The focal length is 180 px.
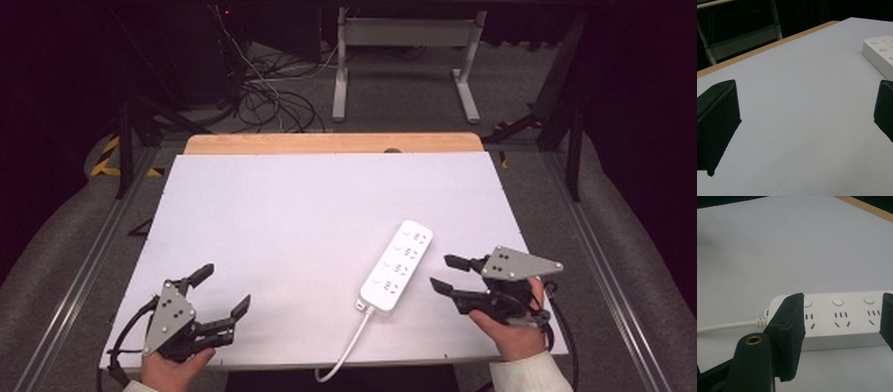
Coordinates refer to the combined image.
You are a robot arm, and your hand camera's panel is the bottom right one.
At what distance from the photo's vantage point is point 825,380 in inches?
7.81

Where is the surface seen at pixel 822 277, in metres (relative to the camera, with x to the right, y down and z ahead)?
(0.050, -0.028, 0.322)

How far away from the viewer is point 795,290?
302mm

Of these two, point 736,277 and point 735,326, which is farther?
point 736,277

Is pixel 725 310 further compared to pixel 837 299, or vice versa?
pixel 725 310

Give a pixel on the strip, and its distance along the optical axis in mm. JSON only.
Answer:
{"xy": [847, 318], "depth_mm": 216}

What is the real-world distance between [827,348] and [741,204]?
52.8 cm

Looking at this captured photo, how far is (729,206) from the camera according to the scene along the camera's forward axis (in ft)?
1.861

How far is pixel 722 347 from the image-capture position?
239 millimetres

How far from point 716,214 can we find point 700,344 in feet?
1.341

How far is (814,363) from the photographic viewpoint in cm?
21.4

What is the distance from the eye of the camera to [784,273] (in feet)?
1.101

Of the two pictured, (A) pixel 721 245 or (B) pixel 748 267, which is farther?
(A) pixel 721 245

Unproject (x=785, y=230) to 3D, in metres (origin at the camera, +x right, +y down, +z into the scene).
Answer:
(-0.020, -0.153, 0.453)

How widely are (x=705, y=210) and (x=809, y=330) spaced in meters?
0.508

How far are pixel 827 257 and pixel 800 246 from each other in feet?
0.226

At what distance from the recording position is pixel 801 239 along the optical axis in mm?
422

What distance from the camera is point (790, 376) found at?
7.4cm
